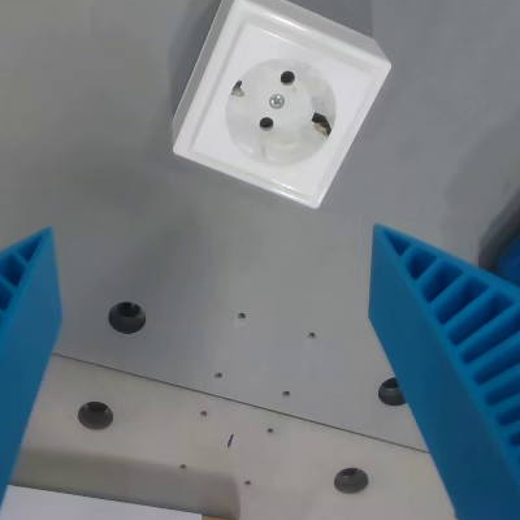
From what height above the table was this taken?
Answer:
~32.7 cm
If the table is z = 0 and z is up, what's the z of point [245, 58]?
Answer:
~4.8 cm
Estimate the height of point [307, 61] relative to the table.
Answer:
~4.8 cm
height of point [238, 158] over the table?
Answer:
~5.0 cm
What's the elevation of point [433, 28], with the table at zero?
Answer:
~0.0 cm
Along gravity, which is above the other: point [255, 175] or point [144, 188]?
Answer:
point [255, 175]
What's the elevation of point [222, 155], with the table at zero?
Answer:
~5.0 cm
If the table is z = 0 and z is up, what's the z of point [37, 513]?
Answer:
~1.7 cm
